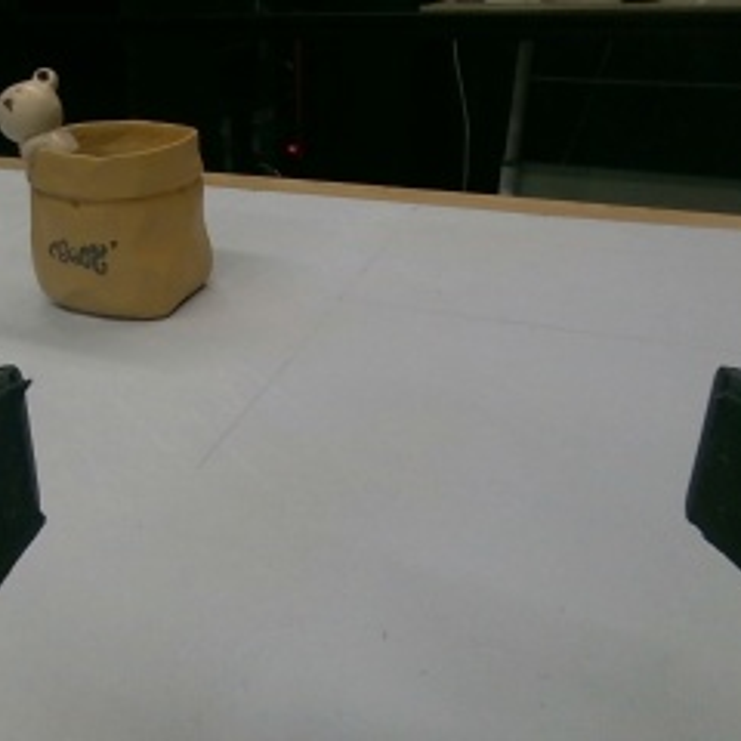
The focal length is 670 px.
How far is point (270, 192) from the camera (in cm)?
48.2
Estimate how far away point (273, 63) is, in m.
1.965
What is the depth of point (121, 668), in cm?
15.8
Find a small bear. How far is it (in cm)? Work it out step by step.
Position in the image: (26, 106)
Opposite edges: (0, 125), (59, 108)
Apparent span = √((59 − 0)² + (125 − 108)²) = 61 px
Physical span ≈ 2.5 cm
Depth = focal length × physical span ÷ apparent span = 670 × 2.5 ÷ 61 = 27.5 cm
